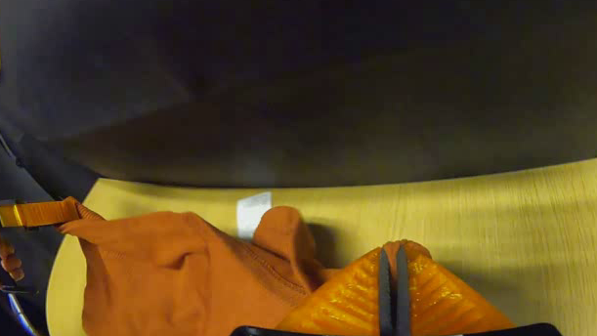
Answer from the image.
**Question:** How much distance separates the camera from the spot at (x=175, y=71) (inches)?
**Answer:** 7.2 inches

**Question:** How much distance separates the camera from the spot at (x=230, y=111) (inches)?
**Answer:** 8.5 inches

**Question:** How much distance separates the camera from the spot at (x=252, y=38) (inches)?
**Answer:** 5.7 inches

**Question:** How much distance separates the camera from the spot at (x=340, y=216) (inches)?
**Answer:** 12.2 inches

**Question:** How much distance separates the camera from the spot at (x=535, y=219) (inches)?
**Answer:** 8.0 inches

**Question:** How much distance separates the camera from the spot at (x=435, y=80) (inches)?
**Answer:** 5.8 inches

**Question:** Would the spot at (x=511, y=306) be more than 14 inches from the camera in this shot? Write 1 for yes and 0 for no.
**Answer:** 0

